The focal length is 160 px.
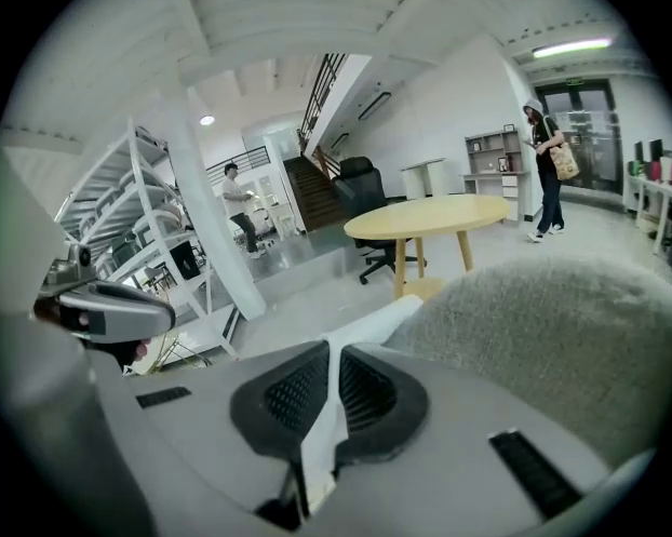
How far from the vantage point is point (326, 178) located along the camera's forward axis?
4.726 meters

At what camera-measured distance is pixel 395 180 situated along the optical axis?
12.274ft

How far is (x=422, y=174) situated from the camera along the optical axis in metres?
2.783

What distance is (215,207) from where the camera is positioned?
1235 mm

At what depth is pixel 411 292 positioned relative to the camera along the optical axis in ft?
2.626

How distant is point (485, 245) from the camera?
4.444ft

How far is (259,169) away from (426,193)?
622.1cm

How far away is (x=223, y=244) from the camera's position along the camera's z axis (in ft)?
4.141

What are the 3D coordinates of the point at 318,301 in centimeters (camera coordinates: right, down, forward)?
(-16.7, 31.4, 150.4)

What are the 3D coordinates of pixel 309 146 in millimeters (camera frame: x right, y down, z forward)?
(-942, -4279, 4856)

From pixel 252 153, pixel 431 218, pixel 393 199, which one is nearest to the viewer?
pixel 431 218

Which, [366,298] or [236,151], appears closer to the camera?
[366,298]

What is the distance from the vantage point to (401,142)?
9.572 ft

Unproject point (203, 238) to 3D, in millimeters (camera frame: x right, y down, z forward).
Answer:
(-1156, -257, 1183)

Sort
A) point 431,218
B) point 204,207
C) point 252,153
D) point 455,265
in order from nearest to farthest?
1. point 431,218
2. point 204,207
3. point 455,265
4. point 252,153

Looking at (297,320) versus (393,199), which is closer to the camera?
(297,320)

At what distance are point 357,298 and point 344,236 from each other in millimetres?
1086

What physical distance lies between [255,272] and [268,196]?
5.511 m

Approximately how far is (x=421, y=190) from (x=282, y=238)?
3.120 m

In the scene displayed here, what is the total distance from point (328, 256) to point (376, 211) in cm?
106.1

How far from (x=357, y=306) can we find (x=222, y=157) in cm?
755.8

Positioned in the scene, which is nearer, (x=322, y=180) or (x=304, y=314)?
(x=304, y=314)

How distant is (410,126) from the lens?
8.203 ft
